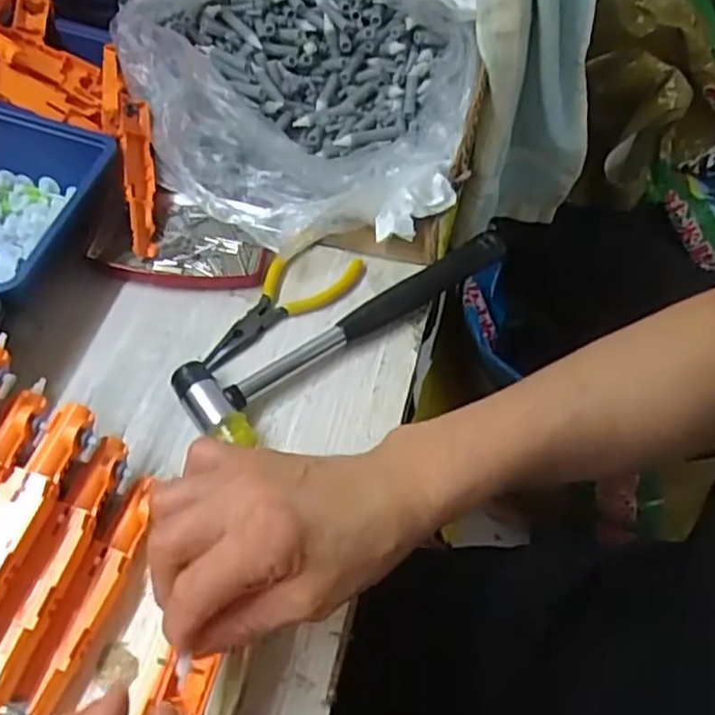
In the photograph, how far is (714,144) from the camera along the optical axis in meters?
0.897

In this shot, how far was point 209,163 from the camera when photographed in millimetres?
495

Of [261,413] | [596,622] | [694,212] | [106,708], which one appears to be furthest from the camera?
[694,212]

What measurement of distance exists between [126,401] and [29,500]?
0.327 feet

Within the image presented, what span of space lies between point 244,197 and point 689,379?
0.306 m

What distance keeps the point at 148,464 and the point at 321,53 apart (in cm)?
36.0

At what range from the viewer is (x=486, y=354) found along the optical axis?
79.8 cm

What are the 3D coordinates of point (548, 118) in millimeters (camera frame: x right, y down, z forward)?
(149, -186, 548)

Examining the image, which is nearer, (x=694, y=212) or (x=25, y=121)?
(x=25, y=121)

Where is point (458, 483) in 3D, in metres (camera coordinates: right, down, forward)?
(0.042, 0.052, 0.314)

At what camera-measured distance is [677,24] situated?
0.875 metres

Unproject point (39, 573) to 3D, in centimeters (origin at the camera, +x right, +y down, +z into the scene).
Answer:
(-14.4, 9.7, 33.4)

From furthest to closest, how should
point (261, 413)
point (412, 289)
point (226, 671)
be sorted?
1. point (412, 289)
2. point (261, 413)
3. point (226, 671)

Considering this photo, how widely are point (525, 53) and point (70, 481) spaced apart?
0.401 meters

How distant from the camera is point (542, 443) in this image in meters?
0.334

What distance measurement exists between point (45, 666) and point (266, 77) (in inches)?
16.73

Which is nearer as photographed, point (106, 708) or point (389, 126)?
point (106, 708)

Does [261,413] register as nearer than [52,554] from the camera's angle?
No

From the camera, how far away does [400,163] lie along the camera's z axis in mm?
483

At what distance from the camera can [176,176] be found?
19.55 inches

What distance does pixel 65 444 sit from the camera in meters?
0.352

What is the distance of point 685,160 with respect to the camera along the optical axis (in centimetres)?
92.0

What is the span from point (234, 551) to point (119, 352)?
0.679 ft
